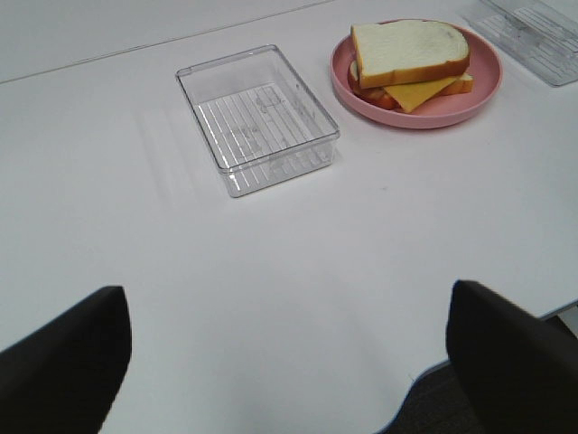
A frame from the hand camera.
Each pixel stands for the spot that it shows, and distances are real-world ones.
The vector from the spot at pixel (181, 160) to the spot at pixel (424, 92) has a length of 29.6cm.
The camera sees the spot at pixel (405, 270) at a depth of 40.6cm.
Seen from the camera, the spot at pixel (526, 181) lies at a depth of 46.8cm.
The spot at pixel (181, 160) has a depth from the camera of 51.3cm.
